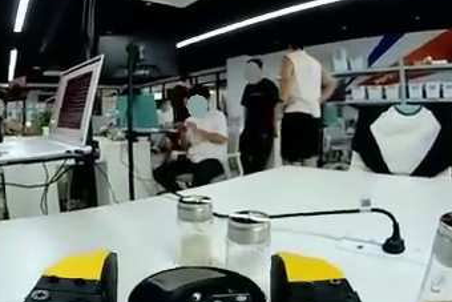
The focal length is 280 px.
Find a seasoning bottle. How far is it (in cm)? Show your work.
Pixel: (194, 218)
Opposite edges: (178, 230), (213, 230)
Size in pixels = 213 - 178 = 35 px
Real size ~ 4.3 cm
Depth = focal length * real size / size in pixels = 280 * 4.3 / 35 = 34.4 cm
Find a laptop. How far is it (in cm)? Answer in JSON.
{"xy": [71, 128], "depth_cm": 73.3}
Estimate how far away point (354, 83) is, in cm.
446.3
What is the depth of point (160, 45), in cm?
209.6
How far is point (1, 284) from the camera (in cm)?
23.7
